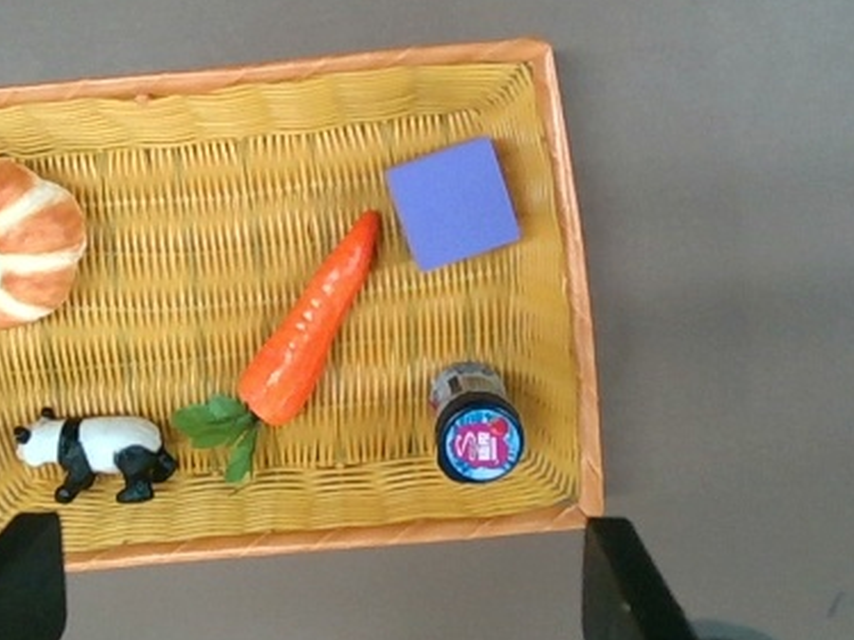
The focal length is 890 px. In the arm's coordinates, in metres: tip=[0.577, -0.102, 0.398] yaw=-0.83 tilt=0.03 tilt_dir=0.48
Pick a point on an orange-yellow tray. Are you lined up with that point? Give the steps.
Orange-yellow tray: at (212, 78)
Where the gripper would land: (359, 295)
Gap right in the image ≈ -0.078 m
Gap up in the image ≈ 0.130 m
Image right, in the arm's axes = (cos(yaw), sin(yaw)) = (cos(-0.83), sin(-0.83)) = (0.675, -0.738)
Image up, in the arm's axes = (-sin(yaw), cos(yaw)) = (0.738, 0.675)
Move = gap right · image right + gap up · image up = -0.078 · (0.675, -0.738) + 0.130 · (0.738, 0.675) = (0.043, 0.145) m
Target = tip + move = (0.577, -0.102) + (0.043, 0.145) = (0.620, 0.043) m
Length of the move = √(0.043² + 0.145²) = 0.151 m
Lined up (within 0.02 m)? 0.151 ≥ 0.02, so no
